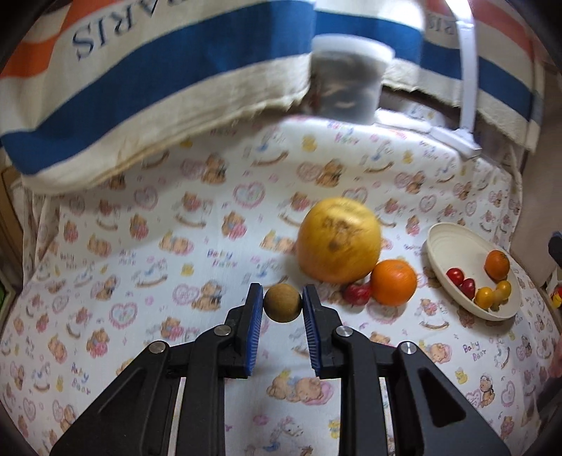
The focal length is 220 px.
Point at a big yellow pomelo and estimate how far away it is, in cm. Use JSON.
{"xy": [338, 241], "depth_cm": 17.8}
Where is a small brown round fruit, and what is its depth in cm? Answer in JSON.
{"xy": [281, 300], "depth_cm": 11.2}
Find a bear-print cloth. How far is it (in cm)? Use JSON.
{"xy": [153, 254], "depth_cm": 23.8}
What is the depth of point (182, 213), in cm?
24.7
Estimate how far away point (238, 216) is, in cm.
25.9
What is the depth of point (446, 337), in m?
0.155
